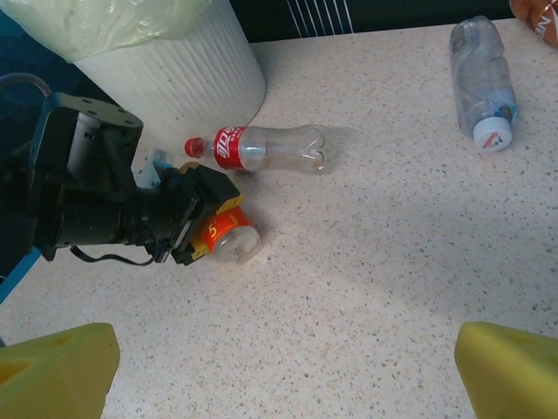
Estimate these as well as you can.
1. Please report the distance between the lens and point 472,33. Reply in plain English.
Roughly 15.2 inches from the viewpoint.
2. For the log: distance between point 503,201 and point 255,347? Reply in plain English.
About 11.2 inches.
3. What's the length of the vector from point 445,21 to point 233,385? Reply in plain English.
Around 22.4 inches, point to point.
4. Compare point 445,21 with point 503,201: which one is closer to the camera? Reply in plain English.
That's point 503,201.
